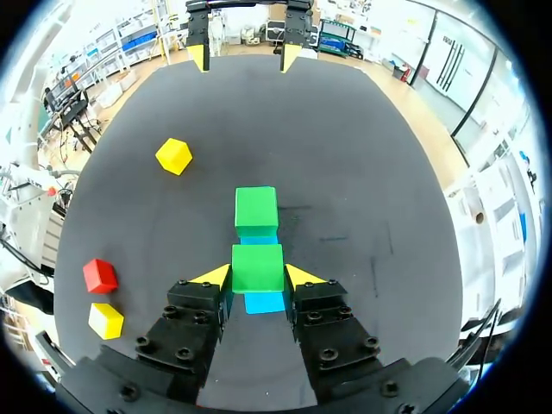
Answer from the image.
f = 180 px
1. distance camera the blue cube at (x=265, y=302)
12.1 cm
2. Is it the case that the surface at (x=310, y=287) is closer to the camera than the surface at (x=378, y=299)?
Yes
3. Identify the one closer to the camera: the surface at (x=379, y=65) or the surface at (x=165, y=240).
The surface at (x=165, y=240)
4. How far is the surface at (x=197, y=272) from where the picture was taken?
15.7 cm
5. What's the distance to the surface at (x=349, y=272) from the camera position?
15.9 cm
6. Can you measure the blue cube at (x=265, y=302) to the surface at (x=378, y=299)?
12.4 cm
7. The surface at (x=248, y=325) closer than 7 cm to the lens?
No
